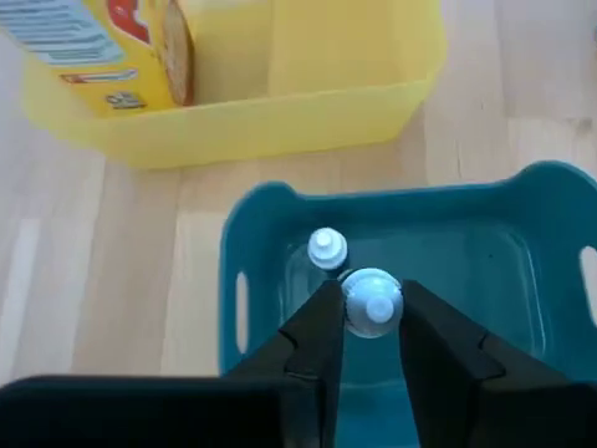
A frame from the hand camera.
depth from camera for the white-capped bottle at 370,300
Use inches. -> 3.7 in
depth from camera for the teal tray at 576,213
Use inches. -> 6.3 in
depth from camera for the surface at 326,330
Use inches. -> 2.9 in
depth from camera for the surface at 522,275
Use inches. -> 7.8 in
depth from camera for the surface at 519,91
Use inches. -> 8.9 in
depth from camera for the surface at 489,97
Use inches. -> 8.9 in
